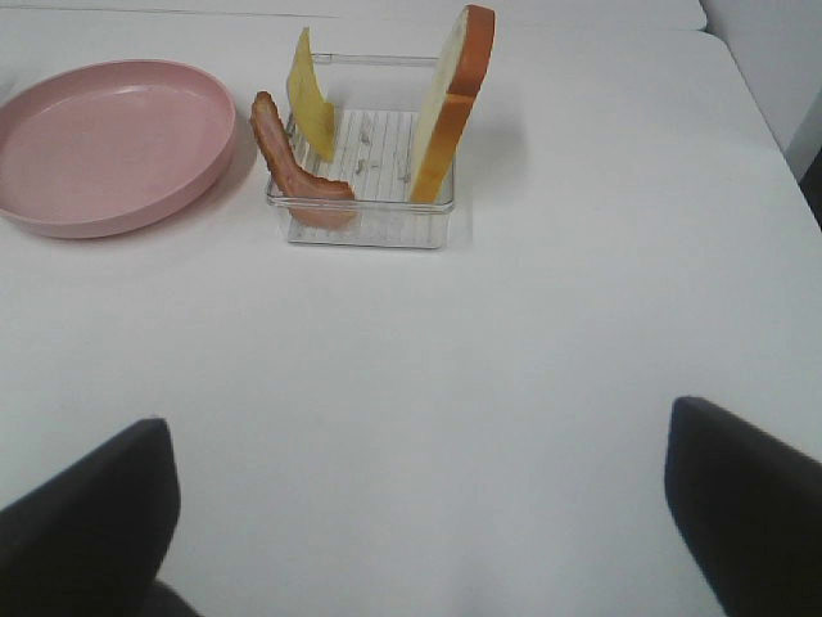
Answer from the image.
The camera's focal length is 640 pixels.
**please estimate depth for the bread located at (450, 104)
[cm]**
42.9cm

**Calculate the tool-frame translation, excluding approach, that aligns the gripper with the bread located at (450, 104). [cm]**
3.3cm to the right / 3.2cm up

